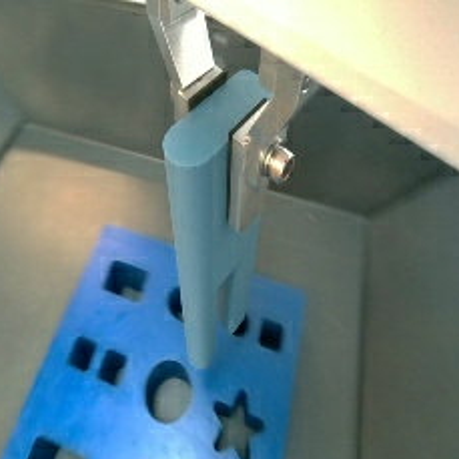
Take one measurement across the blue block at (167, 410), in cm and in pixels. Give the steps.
Real span: about 22.7 cm
Opposite edges: (42, 367), (282, 450)
Span in pixels = sqrt((282 - 42)^2 + (450 - 367)^2) = 254 px
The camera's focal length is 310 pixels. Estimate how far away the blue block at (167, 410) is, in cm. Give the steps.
Distance from the camera = focal length * real span / span in pixels = 310 * 22.7 / 254 = 27.7 cm
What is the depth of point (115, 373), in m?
0.327
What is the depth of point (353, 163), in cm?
38.0
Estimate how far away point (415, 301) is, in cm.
31.4
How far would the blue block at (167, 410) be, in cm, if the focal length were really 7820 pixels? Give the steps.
Distance from the camera = focal length * real span / span in pixels = 7820 * 22.7 / 254 = 698.9 cm
